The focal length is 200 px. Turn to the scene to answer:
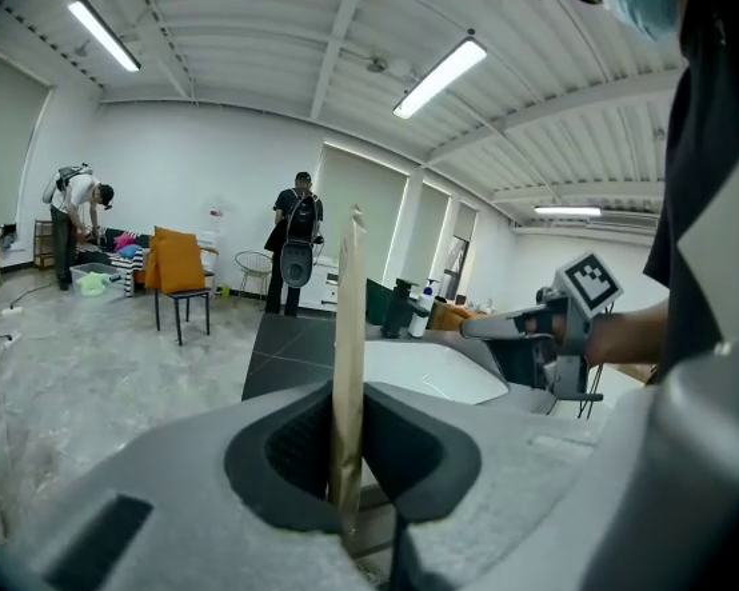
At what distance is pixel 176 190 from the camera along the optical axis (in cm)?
181.9

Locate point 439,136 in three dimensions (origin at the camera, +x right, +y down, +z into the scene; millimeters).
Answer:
(1081, -2302, 2416)

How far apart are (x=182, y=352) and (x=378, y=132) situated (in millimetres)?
3647

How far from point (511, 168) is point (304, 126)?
3.34 metres

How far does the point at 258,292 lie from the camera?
8.695ft

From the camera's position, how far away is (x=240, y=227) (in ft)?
7.72

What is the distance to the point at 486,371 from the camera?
22.10 inches

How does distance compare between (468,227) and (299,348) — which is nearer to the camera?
(299,348)

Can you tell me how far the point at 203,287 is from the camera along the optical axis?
4.589ft

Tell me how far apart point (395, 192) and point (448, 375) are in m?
3.45

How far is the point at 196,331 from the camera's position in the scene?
1455mm

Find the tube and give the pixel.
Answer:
(350, 335)

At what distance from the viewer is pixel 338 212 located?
9.703ft

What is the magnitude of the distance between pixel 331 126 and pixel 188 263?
2.61 metres

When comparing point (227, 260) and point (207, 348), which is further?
point (227, 260)

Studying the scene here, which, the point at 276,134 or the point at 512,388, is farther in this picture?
the point at 276,134

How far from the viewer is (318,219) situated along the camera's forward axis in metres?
1.85

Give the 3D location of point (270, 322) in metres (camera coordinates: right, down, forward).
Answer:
(-0.263, 0.074, 0.495)
